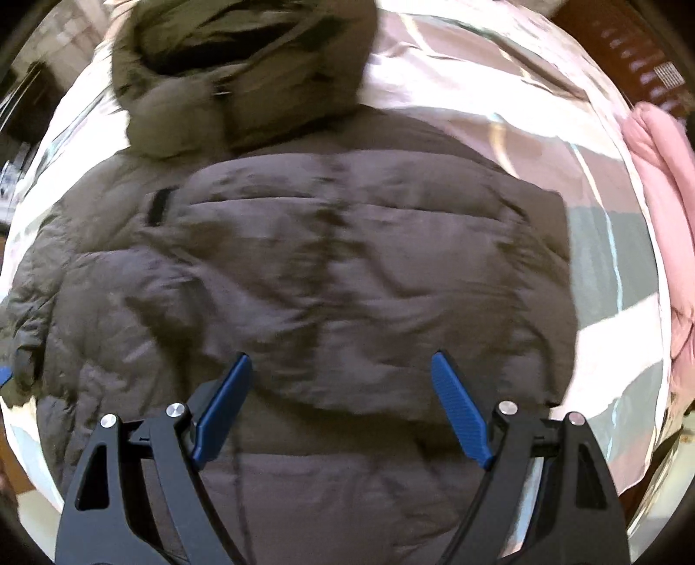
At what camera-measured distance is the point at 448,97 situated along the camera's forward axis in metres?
0.250

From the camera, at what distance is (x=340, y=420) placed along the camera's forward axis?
18.2 cm

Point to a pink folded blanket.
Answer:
(664, 183)

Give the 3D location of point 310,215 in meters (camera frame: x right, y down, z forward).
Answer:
(-0.020, -0.042, 0.159)

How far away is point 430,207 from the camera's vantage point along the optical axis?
0.528ft

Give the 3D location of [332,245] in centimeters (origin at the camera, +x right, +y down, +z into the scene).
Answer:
(-0.6, -2.4, 15.8)

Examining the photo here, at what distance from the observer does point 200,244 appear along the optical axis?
0.163 metres

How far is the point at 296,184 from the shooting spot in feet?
0.546

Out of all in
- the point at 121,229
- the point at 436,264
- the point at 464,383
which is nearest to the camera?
the point at 464,383

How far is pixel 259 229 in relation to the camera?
158 mm

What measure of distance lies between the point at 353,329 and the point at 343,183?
0.095m

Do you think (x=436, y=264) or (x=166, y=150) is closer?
(x=436, y=264)

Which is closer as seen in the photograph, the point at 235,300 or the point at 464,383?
the point at 464,383

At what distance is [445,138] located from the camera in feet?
0.713

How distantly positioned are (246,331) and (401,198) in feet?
0.422

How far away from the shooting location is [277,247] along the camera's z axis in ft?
0.517

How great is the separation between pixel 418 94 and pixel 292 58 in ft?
0.535

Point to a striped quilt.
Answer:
[608, 269]

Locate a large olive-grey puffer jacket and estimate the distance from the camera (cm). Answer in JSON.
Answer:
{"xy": [339, 269], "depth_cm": 15.6}

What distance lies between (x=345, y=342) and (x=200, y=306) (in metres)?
0.099
